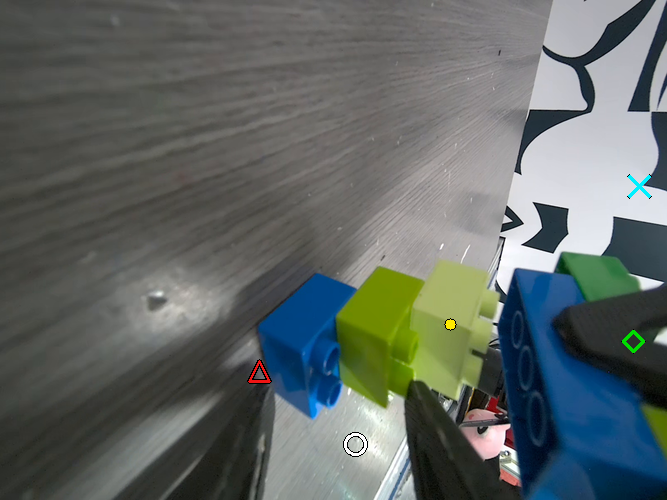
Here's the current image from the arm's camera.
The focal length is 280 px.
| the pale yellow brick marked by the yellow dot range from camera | 0.081 meters |
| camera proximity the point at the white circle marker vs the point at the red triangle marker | The point at the red triangle marker |
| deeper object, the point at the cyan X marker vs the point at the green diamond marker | The point at the cyan X marker |
